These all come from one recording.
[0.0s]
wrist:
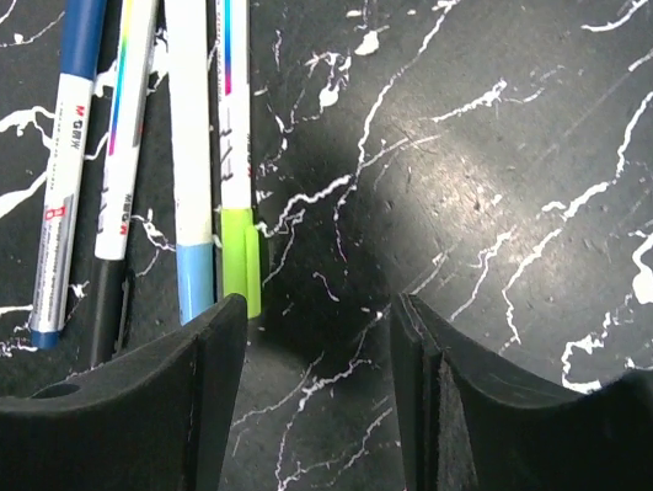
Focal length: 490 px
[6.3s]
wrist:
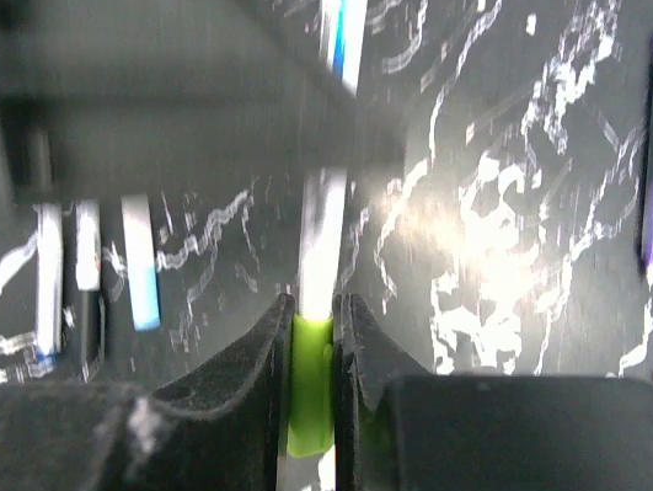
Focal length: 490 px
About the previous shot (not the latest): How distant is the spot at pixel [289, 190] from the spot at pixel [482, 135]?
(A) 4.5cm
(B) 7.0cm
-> (B)
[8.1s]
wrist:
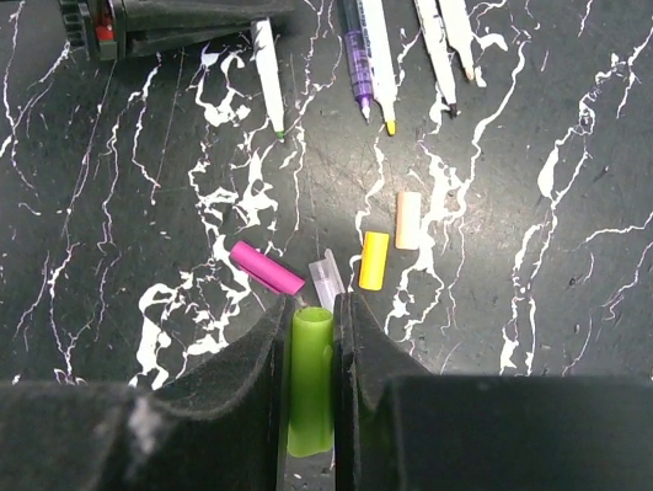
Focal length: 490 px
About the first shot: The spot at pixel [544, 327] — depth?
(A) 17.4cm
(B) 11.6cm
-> (A)
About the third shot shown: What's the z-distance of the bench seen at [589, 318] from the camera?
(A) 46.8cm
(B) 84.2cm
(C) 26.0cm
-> (C)
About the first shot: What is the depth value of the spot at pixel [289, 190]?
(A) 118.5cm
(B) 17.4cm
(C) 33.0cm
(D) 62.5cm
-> (B)
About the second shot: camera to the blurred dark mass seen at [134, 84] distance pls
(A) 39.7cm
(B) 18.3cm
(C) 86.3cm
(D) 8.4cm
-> (D)
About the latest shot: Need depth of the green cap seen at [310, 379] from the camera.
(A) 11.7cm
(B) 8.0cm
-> (A)
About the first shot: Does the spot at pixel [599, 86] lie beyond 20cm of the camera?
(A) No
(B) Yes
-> (A)
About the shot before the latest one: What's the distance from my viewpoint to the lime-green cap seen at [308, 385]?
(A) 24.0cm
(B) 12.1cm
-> (B)
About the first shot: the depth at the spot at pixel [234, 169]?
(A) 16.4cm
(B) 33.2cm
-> (A)
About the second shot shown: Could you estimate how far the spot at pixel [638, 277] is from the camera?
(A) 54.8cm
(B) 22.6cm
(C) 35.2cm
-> (B)
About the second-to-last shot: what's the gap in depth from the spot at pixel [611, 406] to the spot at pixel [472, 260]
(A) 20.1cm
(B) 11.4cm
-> (A)
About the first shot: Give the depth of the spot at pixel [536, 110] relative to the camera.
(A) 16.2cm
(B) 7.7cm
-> (A)
